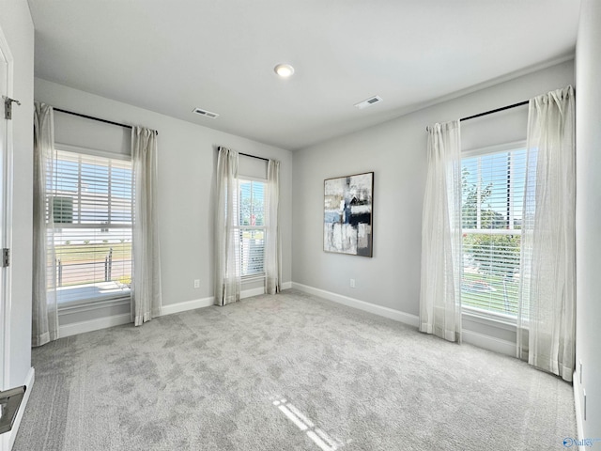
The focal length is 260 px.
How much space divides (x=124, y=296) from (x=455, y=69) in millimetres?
4478

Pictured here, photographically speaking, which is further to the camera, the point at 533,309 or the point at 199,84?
the point at 199,84

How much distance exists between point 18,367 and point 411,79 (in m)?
3.96

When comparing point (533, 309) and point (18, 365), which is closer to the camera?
point (18, 365)

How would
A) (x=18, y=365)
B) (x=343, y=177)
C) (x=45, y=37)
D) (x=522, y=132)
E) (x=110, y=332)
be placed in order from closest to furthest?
(x=18, y=365), (x=45, y=37), (x=522, y=132), (x=110, y=332), (x=343, y=177)

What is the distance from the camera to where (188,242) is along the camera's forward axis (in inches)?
150

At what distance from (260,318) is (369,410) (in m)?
1.96

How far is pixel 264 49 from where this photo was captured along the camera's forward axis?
7.17ft

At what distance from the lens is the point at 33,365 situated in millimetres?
2252

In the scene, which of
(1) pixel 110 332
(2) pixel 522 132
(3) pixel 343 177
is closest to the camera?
(2) pixel 522 132

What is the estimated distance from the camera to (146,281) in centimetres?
328

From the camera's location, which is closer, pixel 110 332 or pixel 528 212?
pixel 528 212

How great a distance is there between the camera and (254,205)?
4.58 m

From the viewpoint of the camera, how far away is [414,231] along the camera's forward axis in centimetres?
334

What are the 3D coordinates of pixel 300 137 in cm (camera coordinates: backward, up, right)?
(-438, 149, 1)

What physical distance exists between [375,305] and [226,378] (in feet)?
7.70

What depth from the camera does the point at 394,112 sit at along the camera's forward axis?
11.0 ft

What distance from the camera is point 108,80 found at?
2.70 metres

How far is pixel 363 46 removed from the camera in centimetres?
214

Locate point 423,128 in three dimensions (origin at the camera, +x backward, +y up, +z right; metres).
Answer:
(-3.24, 1.22, 1.56)

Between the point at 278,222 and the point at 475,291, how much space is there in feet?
10.4

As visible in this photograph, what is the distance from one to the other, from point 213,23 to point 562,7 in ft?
7.94

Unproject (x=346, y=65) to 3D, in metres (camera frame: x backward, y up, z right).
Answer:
(-2.40, 1.49, 0.42)
